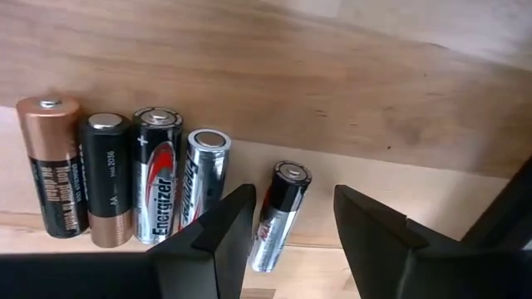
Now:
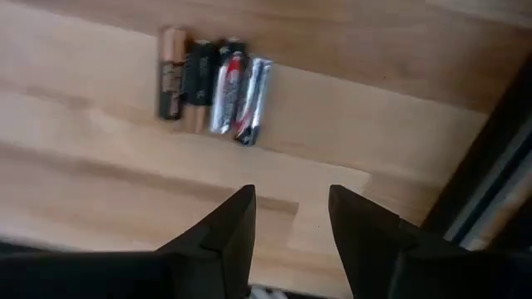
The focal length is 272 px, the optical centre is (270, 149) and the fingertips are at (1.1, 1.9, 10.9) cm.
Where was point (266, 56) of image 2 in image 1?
[214, 128]
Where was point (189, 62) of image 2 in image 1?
[85, 158]
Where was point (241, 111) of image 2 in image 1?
[186, 216]
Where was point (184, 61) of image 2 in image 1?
[73, 157]
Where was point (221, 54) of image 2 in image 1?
[140, 142]
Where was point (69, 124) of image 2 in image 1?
out of view
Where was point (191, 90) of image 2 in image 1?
[95, 198]
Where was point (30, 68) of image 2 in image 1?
out of view
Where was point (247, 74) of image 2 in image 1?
[187, 167]
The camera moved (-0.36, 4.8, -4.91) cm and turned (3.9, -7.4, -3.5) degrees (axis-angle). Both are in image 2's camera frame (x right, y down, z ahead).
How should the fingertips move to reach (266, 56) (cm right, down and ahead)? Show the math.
Same point in image 1: (214, 128)
Lens distortion: small
With the camera's turn undone = (214, 128) rotated by (-3.9, 7.4, 3.5) degrees = (251, 145)
Disparity in y = 145 - 56 = 89 px
Pixels from centre = 145 - 149 = -4 px
Depth = (focal length · move down - pixels from centre · move ahead) / disparity = (272 · 4.8 - (-4) · (-4.91)) / 89 = (1305.6 - 19.64) / 89 = 1285.96 / 89 = 14.4 cm
Right of the camera = (x - centre x) · depth / focal length = (266 - 270) · 14.4 / 272 = -0.2 cm
Down from the camera = (y - centre y) · depth / focal length = (56 - 149) · 14.4 / 272 = -4.9 cm
Offset = (right, down, depth) - fingertips = (-0.2, -4.9, 14.4) - (1.1, 1.9, 10.9) = (-1.3, -6.8, 3.5) cm
Between the fingers? no
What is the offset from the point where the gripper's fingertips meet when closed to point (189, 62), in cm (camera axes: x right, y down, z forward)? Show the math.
Same point in image 1: (85, 158)
Lens distortion: small
With the camera's turn undone = (85, 158) rotated by (-3.9, 7.4, 3.5) degrees = (131, 166)
Disparity in y = 166 - 62 = 104 px
Pixels from centre = 166 - 149 = 17 px
Depth = (focal length · move down - pixels from centre · move ahead) / disparity = (272 · 4.8 - 17 · (-4.91)) / 104 = (1305.6 - (-83.47)) / 104 = 1389.07 / 104 = 13.4 cm
Right of the camera = (x - centre x) · depth / focal length = (189 - 270) · 13.4 / 272 = -4.0 cm
Down from the camera = (y - centre y) · depth / focal length = (62 - 149) · 13.4 / 272 = -4.3 cm
Offset = (right, down, depth) - fingertips = (-4.0, -4.3, 13.4) - (1.1, 1.9, 10.9) = (-5.1, -6.2, 2.5) cm
Between the fingers? no
